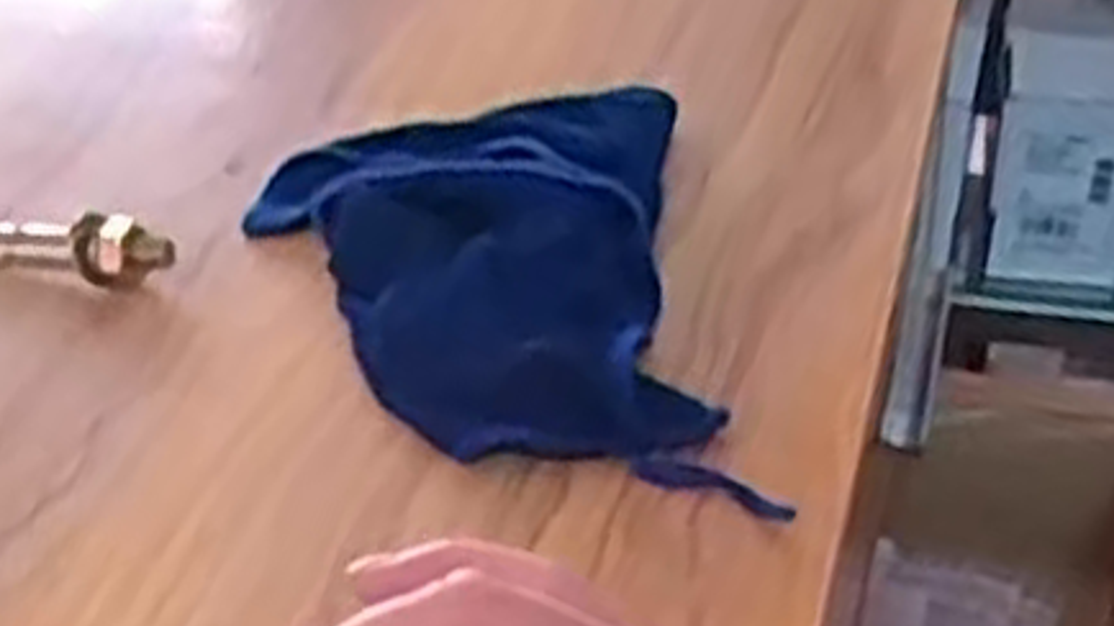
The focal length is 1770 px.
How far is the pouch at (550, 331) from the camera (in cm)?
47.1
